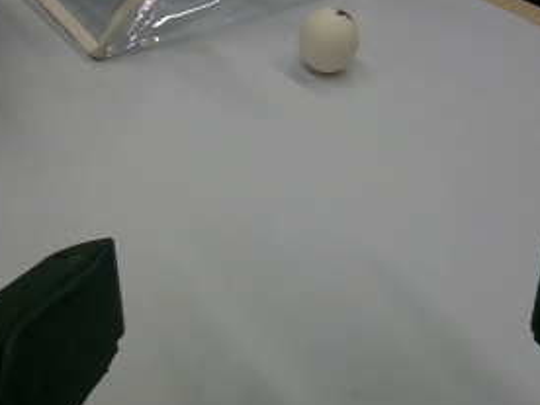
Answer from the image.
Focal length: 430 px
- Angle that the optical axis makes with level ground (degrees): 47
